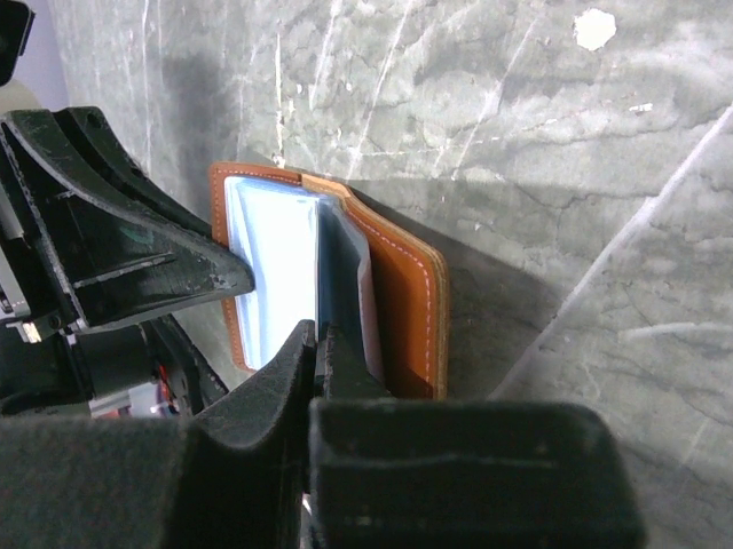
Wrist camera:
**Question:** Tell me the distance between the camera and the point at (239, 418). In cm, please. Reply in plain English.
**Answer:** I'd say 7.7 cm.

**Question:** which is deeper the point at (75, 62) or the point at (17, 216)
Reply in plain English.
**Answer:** The point at (75, 62).

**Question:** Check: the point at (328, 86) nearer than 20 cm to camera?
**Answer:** yes

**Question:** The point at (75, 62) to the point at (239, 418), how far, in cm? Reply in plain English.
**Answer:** Roughly 54.0 cm in a straight line.

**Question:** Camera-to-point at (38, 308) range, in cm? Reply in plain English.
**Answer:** Roughly 21.3 cm from the viewpoint.

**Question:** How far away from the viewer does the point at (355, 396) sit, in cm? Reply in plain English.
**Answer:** About 8.8 cm.

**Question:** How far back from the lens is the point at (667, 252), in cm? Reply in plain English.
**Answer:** Roughly 9.2 cm.

